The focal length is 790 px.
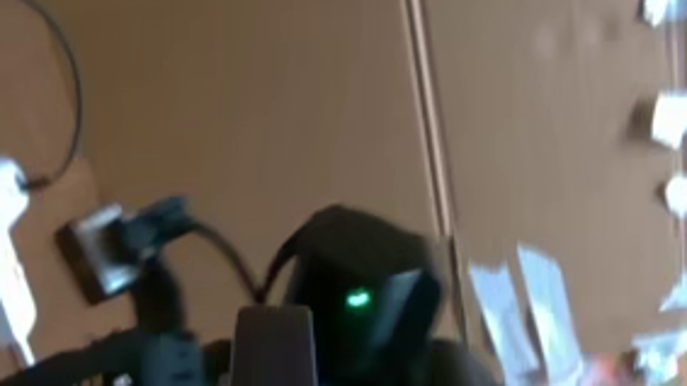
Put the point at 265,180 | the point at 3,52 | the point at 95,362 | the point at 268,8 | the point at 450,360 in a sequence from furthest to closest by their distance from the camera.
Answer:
the point at 265,180 > the point at 268,8 > the point at 3,52 > the point at 450,360 > the point at 95,362

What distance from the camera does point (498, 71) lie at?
983 mm

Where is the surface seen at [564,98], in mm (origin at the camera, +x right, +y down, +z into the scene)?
(267, -114, 998)

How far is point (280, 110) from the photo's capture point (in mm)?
982

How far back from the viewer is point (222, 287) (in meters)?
1.053

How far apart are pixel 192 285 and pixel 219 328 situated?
74 millimetres

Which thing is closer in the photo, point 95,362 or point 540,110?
point 95,362

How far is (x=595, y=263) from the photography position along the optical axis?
1068mm

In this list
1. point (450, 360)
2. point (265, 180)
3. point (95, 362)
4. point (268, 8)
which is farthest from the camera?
point (265, 180)

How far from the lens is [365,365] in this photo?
364 mm

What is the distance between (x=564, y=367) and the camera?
1.116 metres

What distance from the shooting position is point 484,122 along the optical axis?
3.284 feet

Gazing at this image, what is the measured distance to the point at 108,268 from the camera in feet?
1.169

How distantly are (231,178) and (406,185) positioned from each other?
0.223 meters

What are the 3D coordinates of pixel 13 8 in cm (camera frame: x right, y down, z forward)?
(-35.5, -19.8, 83.4)

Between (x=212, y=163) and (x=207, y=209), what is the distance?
0.062 meters

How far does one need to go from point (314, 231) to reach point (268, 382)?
294 mm

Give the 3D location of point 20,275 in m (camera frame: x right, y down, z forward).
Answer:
(-0.276, 0.070, 0.650)

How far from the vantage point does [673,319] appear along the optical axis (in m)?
1.101

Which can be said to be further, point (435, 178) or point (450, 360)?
point (435, 178)

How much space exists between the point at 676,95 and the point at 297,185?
1.562 feet

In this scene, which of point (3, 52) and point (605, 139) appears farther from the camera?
point (605, 139)

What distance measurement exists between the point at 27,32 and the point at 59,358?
2.190 ft
